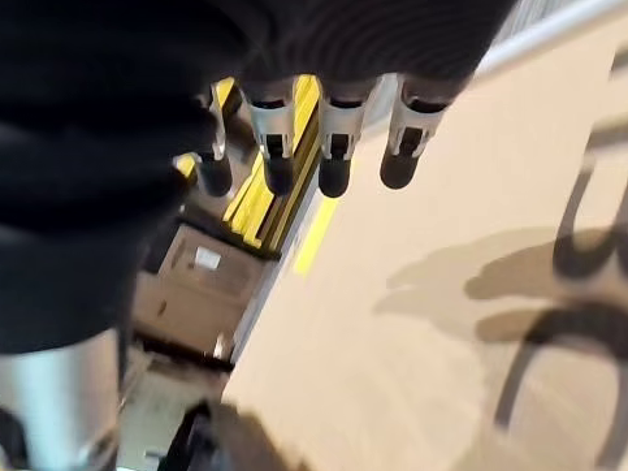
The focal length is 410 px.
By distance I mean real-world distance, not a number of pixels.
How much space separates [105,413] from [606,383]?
14.8 centimetres

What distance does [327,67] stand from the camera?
0.289ft

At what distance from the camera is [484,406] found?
165mm

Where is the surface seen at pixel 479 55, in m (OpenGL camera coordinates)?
(0.035, 0.038, -0.092)

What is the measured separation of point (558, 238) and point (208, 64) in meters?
0.162

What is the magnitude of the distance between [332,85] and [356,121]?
0.041 m

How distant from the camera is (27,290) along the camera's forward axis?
58mm

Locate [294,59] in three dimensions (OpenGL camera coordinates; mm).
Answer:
(-4, 35, -84)

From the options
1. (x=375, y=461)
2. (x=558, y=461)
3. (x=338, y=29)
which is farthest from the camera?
(x=375, y=461)

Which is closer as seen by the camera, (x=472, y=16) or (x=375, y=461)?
(x=472, y=16)

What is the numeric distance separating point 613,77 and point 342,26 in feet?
0.544

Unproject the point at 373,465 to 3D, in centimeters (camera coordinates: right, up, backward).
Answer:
(2.7, -10.4, -18.2)

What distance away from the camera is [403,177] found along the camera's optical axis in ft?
0.467

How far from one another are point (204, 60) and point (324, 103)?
6.0 cm

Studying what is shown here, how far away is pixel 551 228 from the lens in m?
0.179

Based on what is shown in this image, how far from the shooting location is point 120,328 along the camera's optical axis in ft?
0.235

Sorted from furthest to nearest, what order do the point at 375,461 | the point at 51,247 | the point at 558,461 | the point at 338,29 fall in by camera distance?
the point at 375,461
the point at 558,461
the point at 338,29
the point at 51,247

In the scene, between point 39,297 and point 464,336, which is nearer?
point 39,297

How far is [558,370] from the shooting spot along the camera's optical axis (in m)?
0.150

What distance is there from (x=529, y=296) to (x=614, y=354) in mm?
39

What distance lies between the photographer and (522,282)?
17.9cm

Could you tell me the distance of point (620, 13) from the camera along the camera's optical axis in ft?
0.657

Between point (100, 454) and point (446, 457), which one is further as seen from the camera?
point (446, 457)
